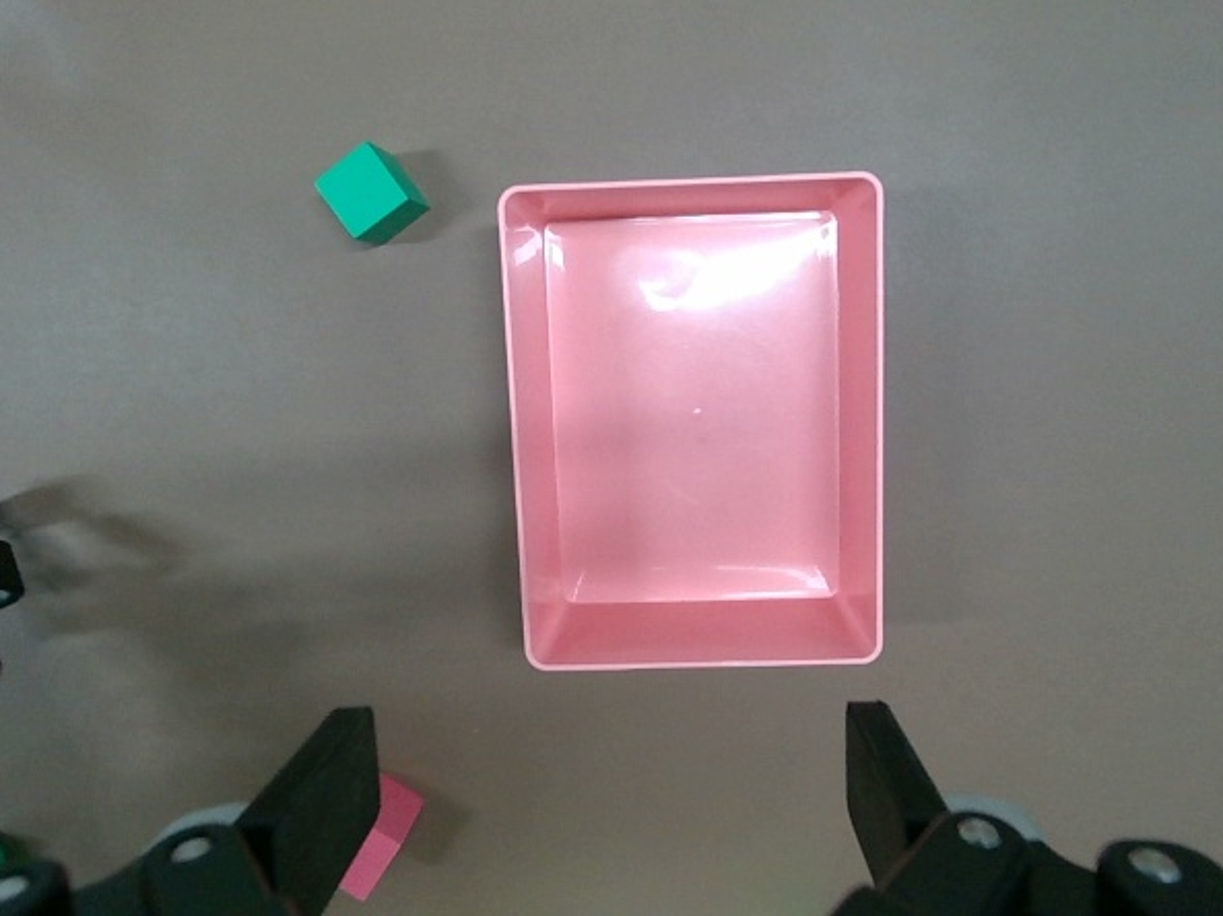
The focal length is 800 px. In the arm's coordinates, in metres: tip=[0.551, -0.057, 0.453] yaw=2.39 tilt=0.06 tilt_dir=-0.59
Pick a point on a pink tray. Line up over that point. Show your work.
Pink tray: at (533, 442)
Where the gripper would land: (678, 427)
Gap right in the picture ≈ -0.101 m
Gap up in the picture ≈ -0.003 m
Picture right, in the arm's axes = (cos(yaw), sin(yaw)) = (cos(2.39), sin(2.39)) = (-0.731, 0.683)
Picture up, in the arm's axes = (-sin(yaw), cos(yaw)) = (-0.683, -0.731)
Move = gap right × picture right + gap up × picture up = -0.101 × (-0.731, 0.683) + (-0.003) × (-0.683, -0.731) = (0.076, -0.067) m
Target = tip + move = (0.551, -0.057) + (0.076, -0.067) = (0.627, -0.124) m
Distance to move = √(0.076² + (-0.067)²) = 0.101 m
Lined up already (within 0.02 m)? 0.101 ≥ 0.02, so no
